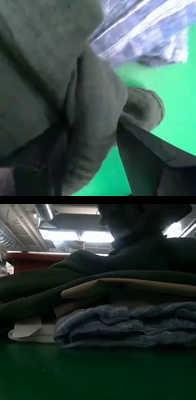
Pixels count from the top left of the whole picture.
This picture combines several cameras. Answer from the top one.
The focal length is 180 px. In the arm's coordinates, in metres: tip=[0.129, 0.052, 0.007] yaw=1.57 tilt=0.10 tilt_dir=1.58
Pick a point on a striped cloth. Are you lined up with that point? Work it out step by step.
Striped cloth: pixel (147, 27)
Where the gripper would land: (93, 128)
Gap right in the picture: about 0.037 m
Gap up in the picture: about 0.058 m
Picture right, in the arm's axes = (cos(yaw), sin(yaw)) = (cos(1.57), sin(1.57)) = (0.001, 1.000)
Picture up, in the arm's axes = (-sin(yaw), cos(yaw)) = (-1.000, 0.001)
Move = gap right * picture right + gap up * picture up = 0.037 * (0.001, 1.000) + 0.058 * (-1.000, 0.001) = (-0.058, 0.037) m
Target = tip + move = (0.129, 0.052) + (-0.058, 0.037) = (0.071, 0.089) m
Distance to move = sqrt((-0.058)^2 + 0.037^2) = 0.069 m
Lined up (within 0.02 m)? 0.069 >= 0.02, so no
